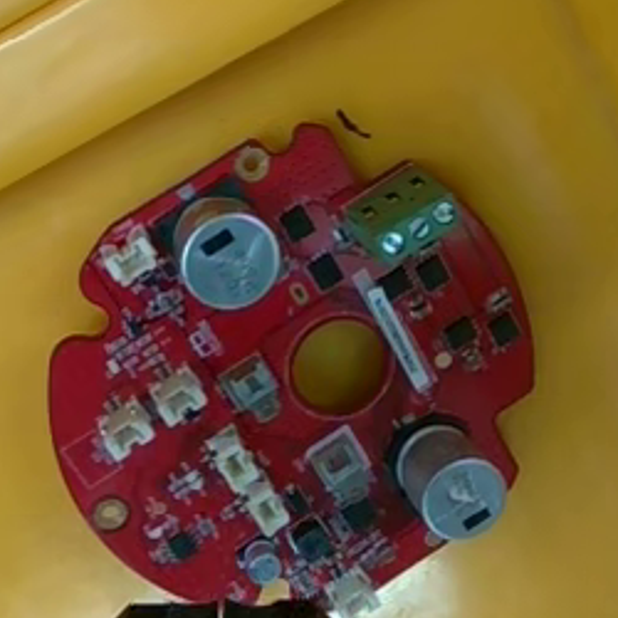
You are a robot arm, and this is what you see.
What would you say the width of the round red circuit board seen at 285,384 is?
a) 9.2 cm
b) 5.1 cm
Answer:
a)
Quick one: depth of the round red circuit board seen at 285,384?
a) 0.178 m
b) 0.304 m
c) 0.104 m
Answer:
a)
